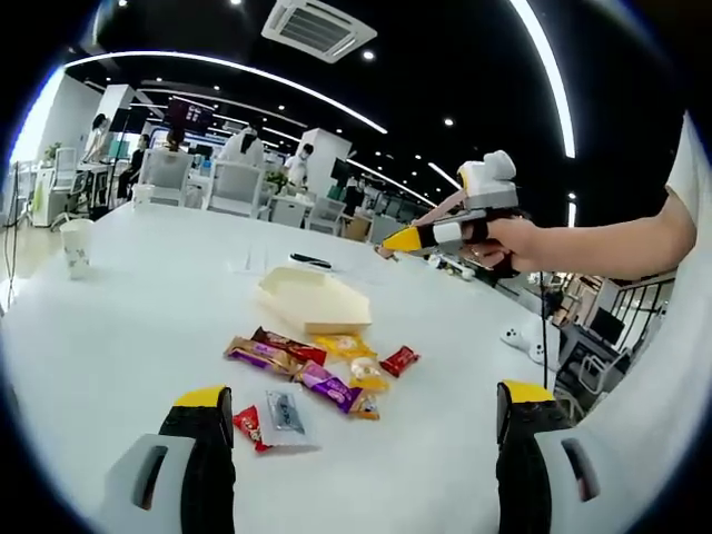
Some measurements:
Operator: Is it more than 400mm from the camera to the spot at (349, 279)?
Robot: Yes.
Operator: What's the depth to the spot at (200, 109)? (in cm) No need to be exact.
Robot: 161cm.
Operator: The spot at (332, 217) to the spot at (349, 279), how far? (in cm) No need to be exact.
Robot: 272cm.
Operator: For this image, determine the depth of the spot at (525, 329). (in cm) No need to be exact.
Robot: 84cm.
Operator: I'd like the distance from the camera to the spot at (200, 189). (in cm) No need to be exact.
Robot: 182cm.
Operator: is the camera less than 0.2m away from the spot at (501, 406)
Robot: Yes.
